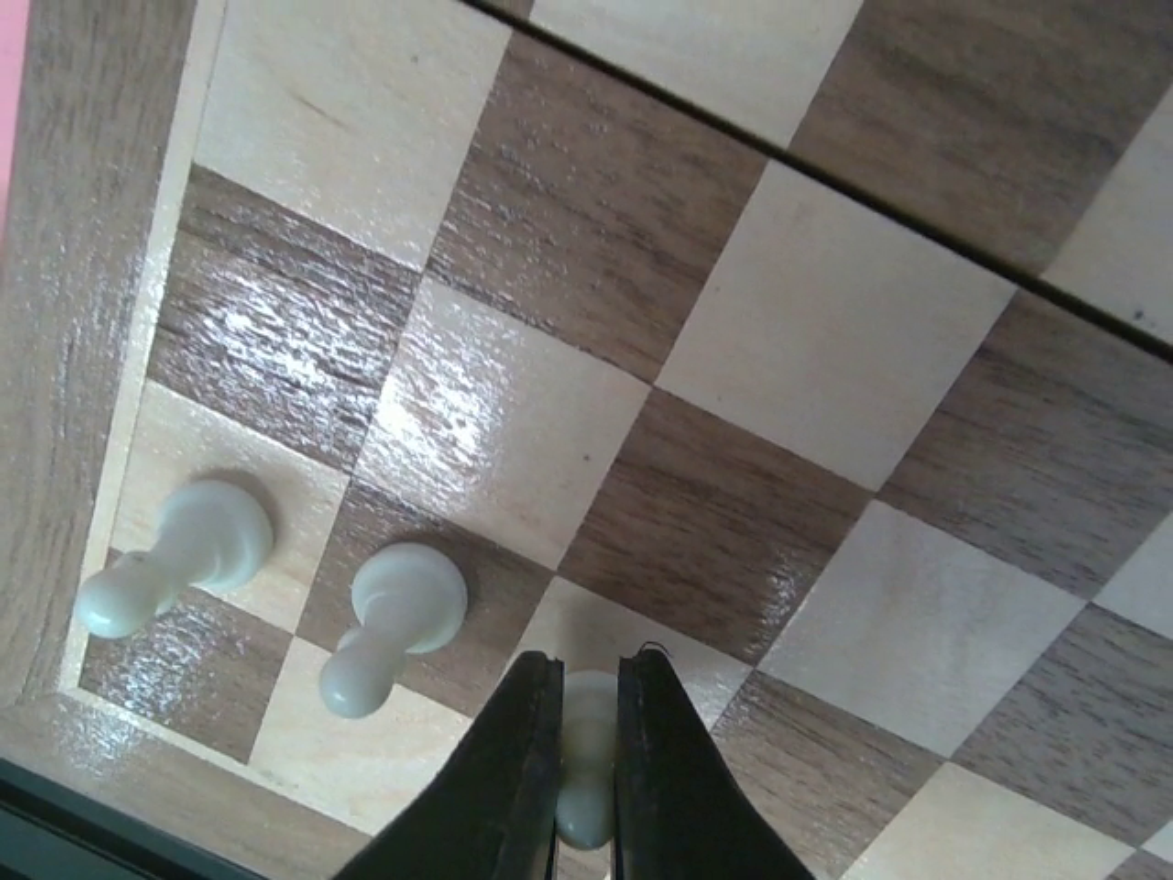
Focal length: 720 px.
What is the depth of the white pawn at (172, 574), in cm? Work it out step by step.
Real span ≈ 2.4 cm
Edge pixels: (110, 637), (250, 497)
Span in the image = sqrt((250 - 110)^2 + (637 - 497)^2) = 198 px
Distance = focal length * real span / span in the image = 720 * 2.4 / 198 = 8.7 cm
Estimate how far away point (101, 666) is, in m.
0.116
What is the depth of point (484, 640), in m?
0.104
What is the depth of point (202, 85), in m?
0.082
